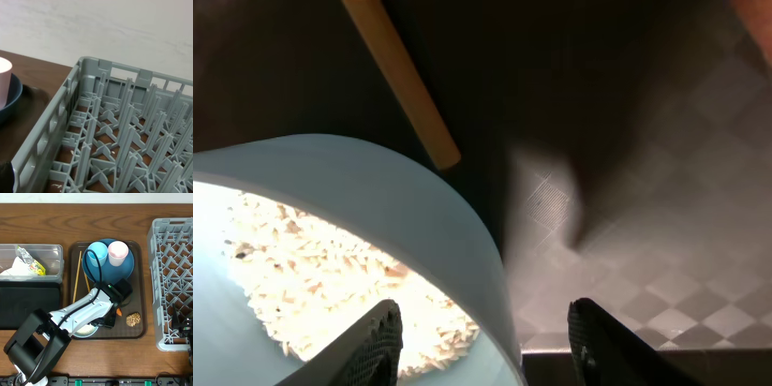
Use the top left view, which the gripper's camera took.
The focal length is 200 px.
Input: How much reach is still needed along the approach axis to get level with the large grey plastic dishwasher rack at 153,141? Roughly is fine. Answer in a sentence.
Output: Ignoring sideways offset, the large grey plastic dishwasher rack at 153,141 is ahead of the fingertips along the gripper's pointing direction by 21 centimetres.
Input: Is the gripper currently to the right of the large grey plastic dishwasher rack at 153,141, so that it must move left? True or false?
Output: False
